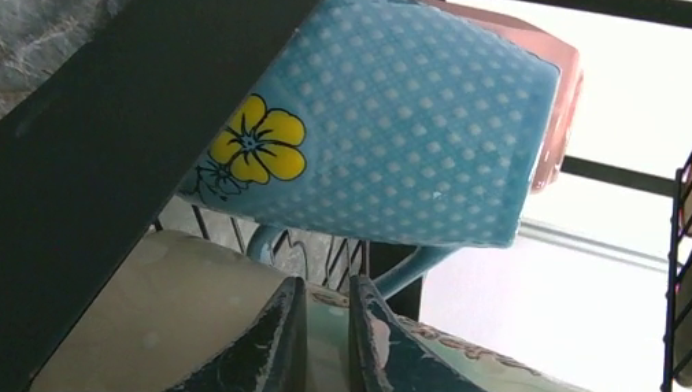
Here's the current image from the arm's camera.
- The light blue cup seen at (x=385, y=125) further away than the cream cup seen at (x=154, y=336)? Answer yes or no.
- yes
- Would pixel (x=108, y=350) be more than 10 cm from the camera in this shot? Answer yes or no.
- yes
